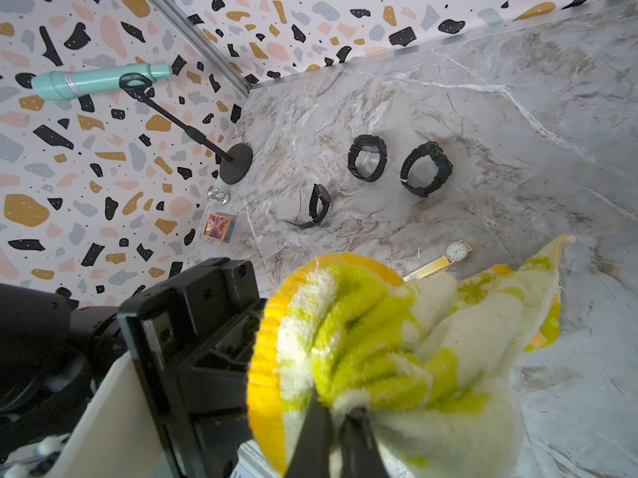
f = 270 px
the spot at (x=571, y=255) depth value: 0.31 metres
line length the spot at (x=571, y=255) to the spot at (x=434, y=70): 0.39 metres
range offset the spot at (x=140, y=93) behind the spot at (x=126, y=445): 0.44 metres
closer to camera (the spot at (x=580, y=404) vs the spot at (x=434, y=70)): the spot at (x=580, y=404)
